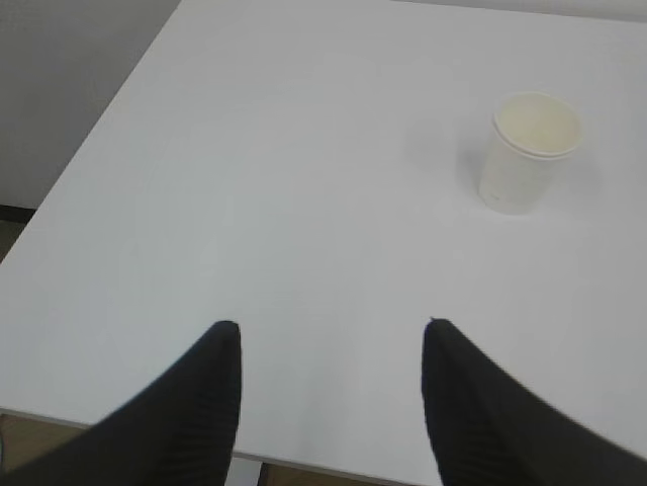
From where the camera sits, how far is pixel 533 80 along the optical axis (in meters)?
0.57

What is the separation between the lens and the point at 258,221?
0.44 metres

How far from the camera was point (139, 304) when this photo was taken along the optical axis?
15.33 inches

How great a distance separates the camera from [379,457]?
319 millimetres

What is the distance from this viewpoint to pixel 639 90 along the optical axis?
1.830 ft

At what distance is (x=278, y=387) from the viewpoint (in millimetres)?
347

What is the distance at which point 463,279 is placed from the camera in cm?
40.2

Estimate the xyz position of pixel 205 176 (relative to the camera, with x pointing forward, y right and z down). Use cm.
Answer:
(47.6, -11.3, -4.8)

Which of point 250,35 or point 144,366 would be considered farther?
point 250,35

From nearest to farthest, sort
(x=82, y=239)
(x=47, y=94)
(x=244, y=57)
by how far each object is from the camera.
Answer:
(x=82, y=239)
(x=244, y=57)
(x=47, y=94)

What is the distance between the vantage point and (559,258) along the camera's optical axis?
41.6 cm

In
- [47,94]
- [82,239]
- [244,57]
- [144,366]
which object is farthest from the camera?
[47,94]

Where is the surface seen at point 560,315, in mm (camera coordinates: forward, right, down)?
(382, 181, 68)

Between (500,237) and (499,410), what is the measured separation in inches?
14.69

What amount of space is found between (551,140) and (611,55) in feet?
0.87

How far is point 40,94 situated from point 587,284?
0.98 meters

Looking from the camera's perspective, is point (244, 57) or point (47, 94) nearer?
point (244, 57)

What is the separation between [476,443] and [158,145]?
479mm

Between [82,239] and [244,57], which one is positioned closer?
[82,239]

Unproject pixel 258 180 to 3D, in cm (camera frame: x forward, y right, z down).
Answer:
(47.3, -6.2, -4.4)

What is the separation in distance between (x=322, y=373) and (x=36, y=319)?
0.22 m

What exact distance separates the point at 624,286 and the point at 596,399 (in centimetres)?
10.4

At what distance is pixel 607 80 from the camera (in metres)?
0.57
